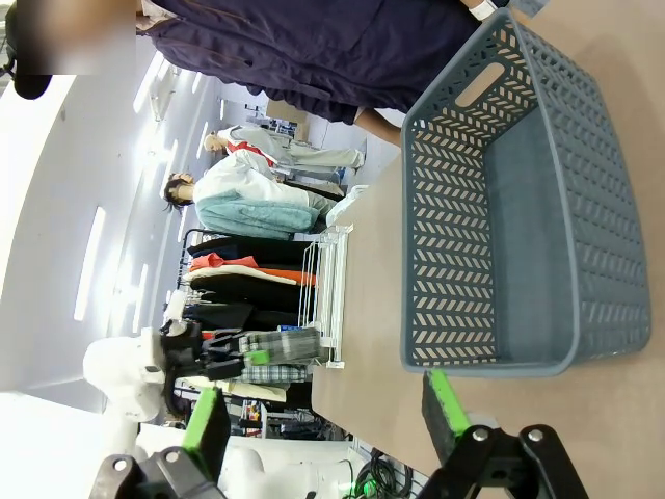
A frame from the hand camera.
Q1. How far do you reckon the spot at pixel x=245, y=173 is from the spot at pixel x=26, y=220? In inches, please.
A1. That's roughly 73.9 in.

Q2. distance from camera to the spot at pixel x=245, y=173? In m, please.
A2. It's about 2.187 m away.

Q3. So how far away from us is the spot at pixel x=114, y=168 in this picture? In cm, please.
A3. Roughly 349.1 cm from the viewpoint.

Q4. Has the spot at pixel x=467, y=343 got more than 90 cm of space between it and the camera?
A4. No.

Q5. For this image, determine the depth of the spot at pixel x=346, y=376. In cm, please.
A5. Approximately 92.8 cm.

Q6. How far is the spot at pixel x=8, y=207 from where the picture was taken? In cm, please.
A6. 191.6 cm or so.

